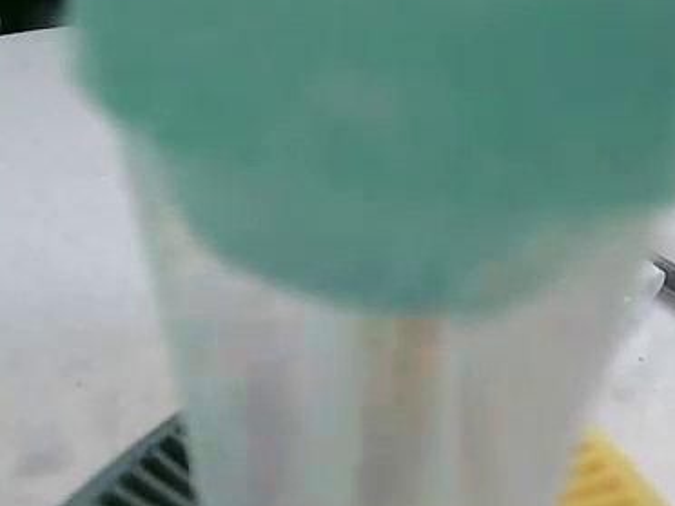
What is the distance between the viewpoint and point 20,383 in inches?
10.84

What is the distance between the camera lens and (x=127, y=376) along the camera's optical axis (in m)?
0.275

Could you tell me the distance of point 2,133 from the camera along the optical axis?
1.241 ft

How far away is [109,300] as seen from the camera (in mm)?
300

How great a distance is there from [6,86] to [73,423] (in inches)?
8.45

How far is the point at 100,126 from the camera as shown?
378mm

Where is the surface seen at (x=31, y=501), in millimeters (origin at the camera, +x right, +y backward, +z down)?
(-90, -244, 73)

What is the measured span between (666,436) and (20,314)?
0.727 ft

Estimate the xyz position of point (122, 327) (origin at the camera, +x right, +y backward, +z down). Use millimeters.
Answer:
(-76, -290, 26)

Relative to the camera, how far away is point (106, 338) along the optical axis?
287 mm

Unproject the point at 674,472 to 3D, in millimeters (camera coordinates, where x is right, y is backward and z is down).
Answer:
(97, -239, 63)

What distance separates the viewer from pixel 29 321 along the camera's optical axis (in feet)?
0.968

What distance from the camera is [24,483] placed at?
9.78 inches

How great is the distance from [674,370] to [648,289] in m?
0.030

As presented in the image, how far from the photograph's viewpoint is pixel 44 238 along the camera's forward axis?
326 millimetres
